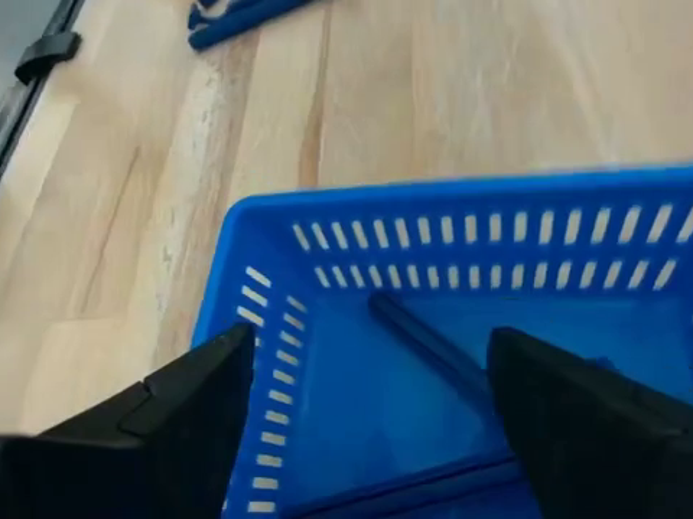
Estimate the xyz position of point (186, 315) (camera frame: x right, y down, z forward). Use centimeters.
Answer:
(-7.3, 2.5, 20.9)

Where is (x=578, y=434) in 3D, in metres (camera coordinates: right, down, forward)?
(0.036, 0.027, 0.074)

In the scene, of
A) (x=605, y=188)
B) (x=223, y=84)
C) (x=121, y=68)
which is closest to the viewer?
(x=605, y=188)

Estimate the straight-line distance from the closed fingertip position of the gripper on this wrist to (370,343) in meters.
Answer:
0.069

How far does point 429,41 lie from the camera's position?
245 millimetres

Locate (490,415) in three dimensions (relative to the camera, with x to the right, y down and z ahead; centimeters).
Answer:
(4.7, 5.1, 15.5)

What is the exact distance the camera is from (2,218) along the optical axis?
11.06 inches

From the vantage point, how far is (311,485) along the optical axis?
0.522ft

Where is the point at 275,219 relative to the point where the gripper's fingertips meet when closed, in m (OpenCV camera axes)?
(-0.028, -0.032, 0.044)

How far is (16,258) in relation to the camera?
0.260 meters

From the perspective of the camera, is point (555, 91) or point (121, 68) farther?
point (121, 68)

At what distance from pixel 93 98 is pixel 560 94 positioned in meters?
0.292

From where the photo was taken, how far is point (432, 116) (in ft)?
0.729

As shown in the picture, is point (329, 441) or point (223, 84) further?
point (223, 84)

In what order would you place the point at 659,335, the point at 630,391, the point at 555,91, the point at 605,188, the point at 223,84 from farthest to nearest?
the point at 223,84
the point at 555,91
the point at 659,335
the point at 605,188
the point at 630,391

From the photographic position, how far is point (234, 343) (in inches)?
3.58

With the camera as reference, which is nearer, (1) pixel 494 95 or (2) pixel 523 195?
(2) pixel 523 195

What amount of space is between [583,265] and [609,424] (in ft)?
0.303

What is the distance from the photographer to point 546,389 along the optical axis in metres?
0.082

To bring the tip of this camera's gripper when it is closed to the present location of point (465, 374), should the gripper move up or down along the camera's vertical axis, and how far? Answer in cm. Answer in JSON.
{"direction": "down", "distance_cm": 2.0}

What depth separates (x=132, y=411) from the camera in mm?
63

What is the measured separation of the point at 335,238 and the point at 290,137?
10.4 centimetres

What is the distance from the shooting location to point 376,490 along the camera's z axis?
6.01 inches

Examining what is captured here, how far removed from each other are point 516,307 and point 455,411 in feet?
0.139

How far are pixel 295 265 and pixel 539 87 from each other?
13.8cm

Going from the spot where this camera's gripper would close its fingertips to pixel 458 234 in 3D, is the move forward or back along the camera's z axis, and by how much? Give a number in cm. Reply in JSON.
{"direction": "forward", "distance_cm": 3.7}

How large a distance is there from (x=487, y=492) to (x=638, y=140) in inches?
5.69
